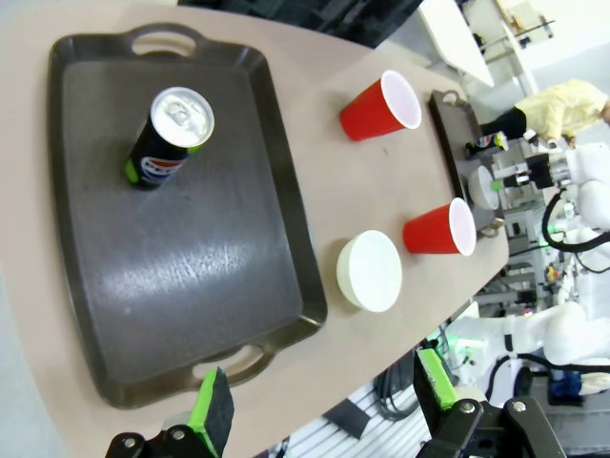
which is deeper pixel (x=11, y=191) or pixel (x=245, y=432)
Pixel (x=245, y=432)

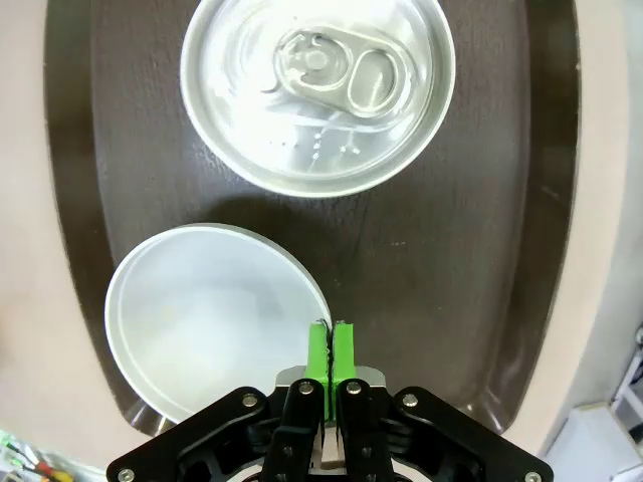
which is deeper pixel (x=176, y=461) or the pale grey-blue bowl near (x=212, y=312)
The pale grey-blue bowl near (x=212, y=312)

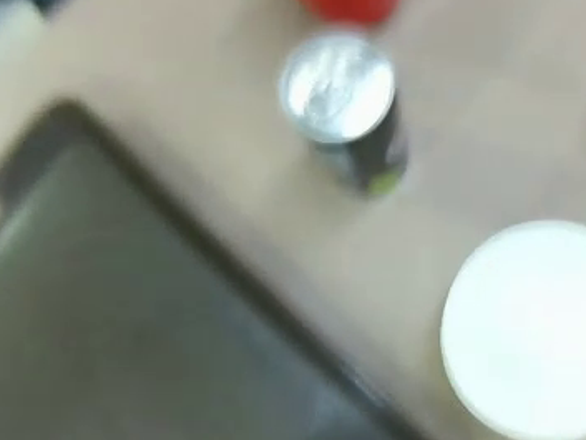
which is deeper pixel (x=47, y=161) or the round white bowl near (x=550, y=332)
Pixel (x=47, y=161)

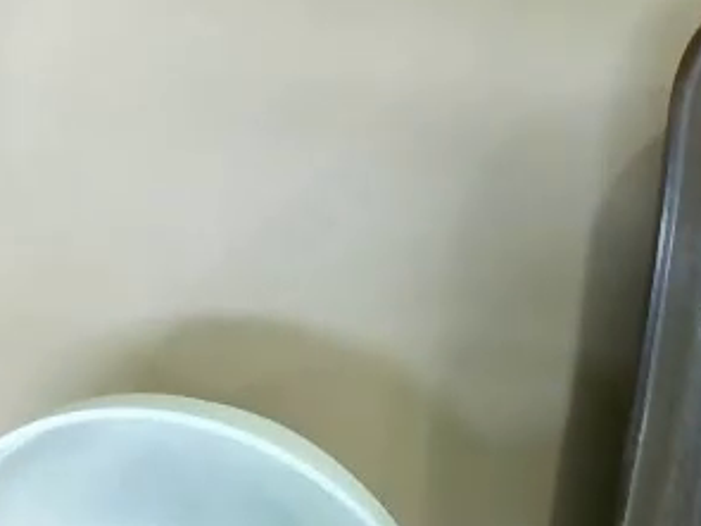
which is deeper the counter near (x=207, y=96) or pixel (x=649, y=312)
The counter near (x=207, y=96)

